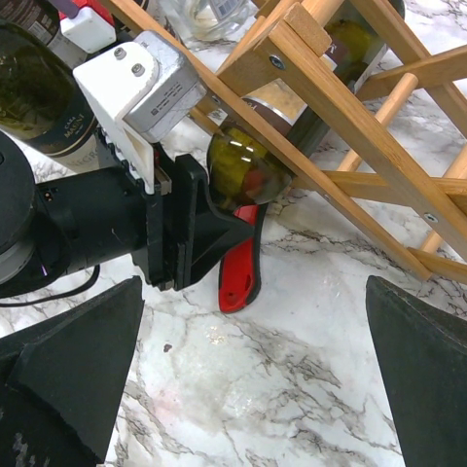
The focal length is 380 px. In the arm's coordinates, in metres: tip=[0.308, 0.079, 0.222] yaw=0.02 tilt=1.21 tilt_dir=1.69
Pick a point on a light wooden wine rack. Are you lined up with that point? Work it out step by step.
Light wooden wine rack: at (287, 39)
Going straight down, the gripper lands at: (326, 331)
Offset right in the picture ≈ 0.025 m (measured parallel to the ground, though from here the point appears left of the landing spot)
Offset up in the picture ≈ 0.084 m
Picture right, in the arm's axes = (cos(yaw), sin(yaw)) = (cos(0.02), sin(0.02)) = (1.000, 0.020)
Picture up, in the arm's axes = (-sin(yaw), cos(yaw)) = (-0.020, 1.000)
Move = offset right × picture right + offset up × picture up = 0.025 × (1.000, 0.020) + 0.084 × (-0.020, 1.000) = (0.023, 0.085) m
Goal = tip + move = (0.308, 0.079) + (0.023, 0.085) = (0.331, 0.164) m
Distance to move = √(0.023² + 0.085²) = 0.088 m
Lined up (within 0.02 m)? 0.088 ≥ 0.02, so no
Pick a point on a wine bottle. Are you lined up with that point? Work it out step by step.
Wine bottle: at (36, 17)
Going straight down, the gripper lands at: (326, 331)
Offset right in the picture ≈ -0.279 m
Offset up in the picture ≈ 0.334 m
Picture right, in the arm's axes = (cos(yaw), sin(yaw)) = (cos(0.02), sin(0.02)) = (1.000, 0.020)
Picture up, in the arm's axes = (-sin(yaw), cos(yaw)) = (-0.020, 1.000)
Move = offset right × picture right + offset up × picture up = -0.279 × (1.000, 0.020) + 0.334 × (-0.020, 1.000) = (-0.286, 0.328) m
Goal = tip + move = (0.308, 0.079) + (-0.286, 0.328) = (0.022, 0.407) m
Distance to move = √((-0.286)² + 0.328²) = 0.435 m
Lined up (within 0.02 m)? 0.435 ≥ 0.02, so no
